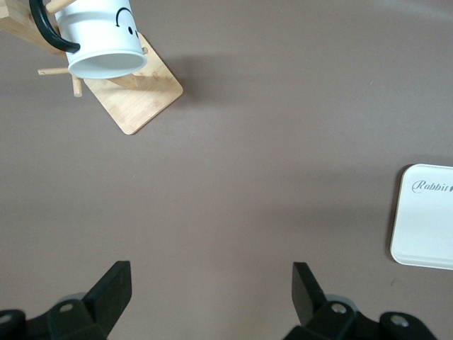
<question>In 3D, how far are the fingertips from the cup @ 100,42?
A. 10.8 inches
B. 70.6 inches
C. 37.8 inches
D. 20.2 inches</question>
<answer>A.</answer>
<question>What's the distance between the gripper's fingertips and the black loop handle @ 46,30?
A. 11.4 inches
B. 5.8 inches
C. 22.7 inches
D. 44.9 inches</question>
<answer>A.</answer>
